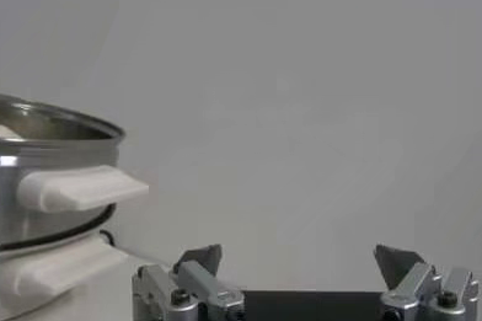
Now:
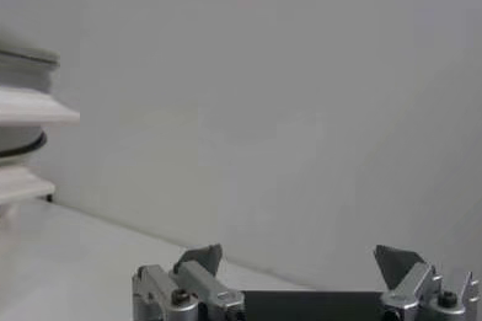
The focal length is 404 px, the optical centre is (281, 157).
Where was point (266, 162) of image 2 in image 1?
[319, 200]
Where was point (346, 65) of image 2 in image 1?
[395, 99]
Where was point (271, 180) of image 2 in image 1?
[325, 217]
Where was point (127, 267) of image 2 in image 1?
hidden
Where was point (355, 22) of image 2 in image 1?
[402, 55]
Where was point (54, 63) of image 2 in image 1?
[121, 135]
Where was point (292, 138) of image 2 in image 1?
[344, 175]
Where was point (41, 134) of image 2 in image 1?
[111, 201]
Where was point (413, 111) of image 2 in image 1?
[469, 141]
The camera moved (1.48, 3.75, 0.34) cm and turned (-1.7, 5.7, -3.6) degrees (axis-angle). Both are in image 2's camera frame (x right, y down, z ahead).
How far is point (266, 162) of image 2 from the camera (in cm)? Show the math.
In image 1: (319, 200)
Lens distortion: small
With the camera's turn undone = (319, 200) rotated by (1.7, -5.7, 3.6) degrees = (276, 189)
Parallax in y = 189 - 162 = 27 px
Pixels from centre = 189 - 157 = 32 px
Depth = (focal length * move down - pixels from centre * move ahead) / parallax = (404 * 3.75 - 32 * 0.34) / 27 = (1515 - 10.88) / 27 = 1504.12 / 27 = 55.7 cm
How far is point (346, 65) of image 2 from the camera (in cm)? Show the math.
In image 1: (395, 99)
Lens distortion: small
With the camera's turn undone = (395, 99) rotated by (1.7, -5.7, 3.6) degrees = (357, 94)
Parallax in y = 94 - 65 = 29 px
Pixels from centre = 94 - 157 = -63 px
Depth = (focal length * move down - pixels from centre * move ahead) / parallax = (404 * 3.75 - (-63) * 0.34) / 29 = (1515 - (-21.42)) / 29 = 1536.42 / 29 = 53.0 cm
